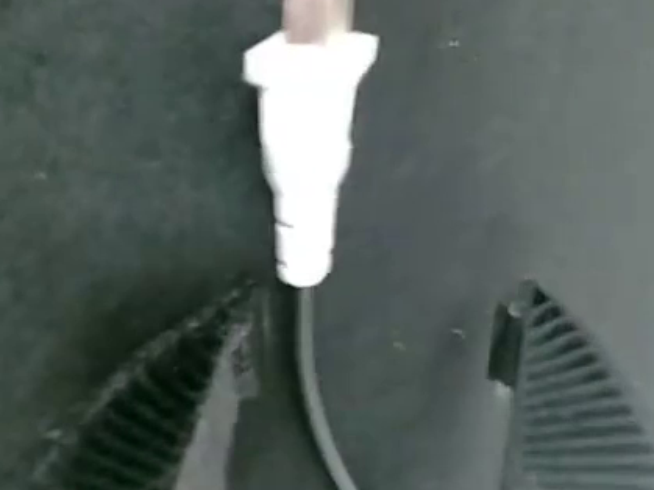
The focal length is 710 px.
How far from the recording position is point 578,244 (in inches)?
7.12

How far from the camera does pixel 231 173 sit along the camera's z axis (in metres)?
0.113

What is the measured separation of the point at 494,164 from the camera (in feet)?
0.501

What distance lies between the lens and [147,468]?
0.286 feet

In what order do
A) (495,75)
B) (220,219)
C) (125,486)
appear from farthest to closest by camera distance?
(495,75) > (220,219) > (125,486)

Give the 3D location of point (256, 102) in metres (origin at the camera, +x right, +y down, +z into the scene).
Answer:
(-0.011, -0.023, 0.112)

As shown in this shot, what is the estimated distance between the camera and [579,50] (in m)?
0.160

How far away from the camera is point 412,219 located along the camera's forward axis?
142mm

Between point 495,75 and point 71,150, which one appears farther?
point 495,75

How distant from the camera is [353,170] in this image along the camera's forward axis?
5.08 inches

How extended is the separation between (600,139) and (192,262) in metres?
0.111

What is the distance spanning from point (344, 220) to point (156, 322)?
0.039 metres

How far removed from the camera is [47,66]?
0.090m

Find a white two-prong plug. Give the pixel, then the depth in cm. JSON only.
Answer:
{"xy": [312, 147], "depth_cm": 11.0}

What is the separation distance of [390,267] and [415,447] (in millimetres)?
46

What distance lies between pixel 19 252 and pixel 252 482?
6.6cm

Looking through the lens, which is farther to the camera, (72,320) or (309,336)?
(309,336)

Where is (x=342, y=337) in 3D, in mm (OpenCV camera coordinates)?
(3, 18, 139)
